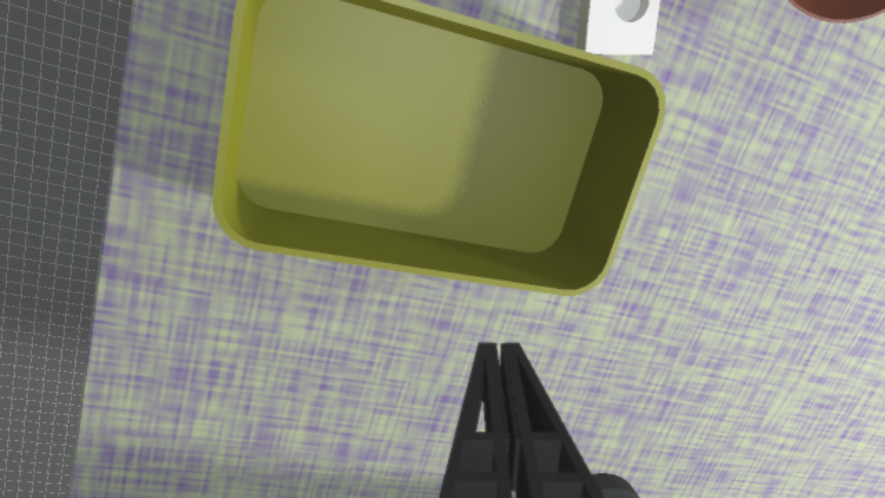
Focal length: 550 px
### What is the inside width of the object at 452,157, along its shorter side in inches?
4.7

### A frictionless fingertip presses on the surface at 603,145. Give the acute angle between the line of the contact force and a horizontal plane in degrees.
0

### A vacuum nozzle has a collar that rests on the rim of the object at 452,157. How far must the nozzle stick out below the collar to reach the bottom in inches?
2.4

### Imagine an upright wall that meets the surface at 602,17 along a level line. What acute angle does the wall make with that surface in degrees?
90

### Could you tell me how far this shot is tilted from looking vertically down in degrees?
24

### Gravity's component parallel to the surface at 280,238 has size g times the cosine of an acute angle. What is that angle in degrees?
0

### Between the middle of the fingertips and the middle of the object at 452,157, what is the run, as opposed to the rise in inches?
1.3

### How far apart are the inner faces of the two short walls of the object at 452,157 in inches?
8.1

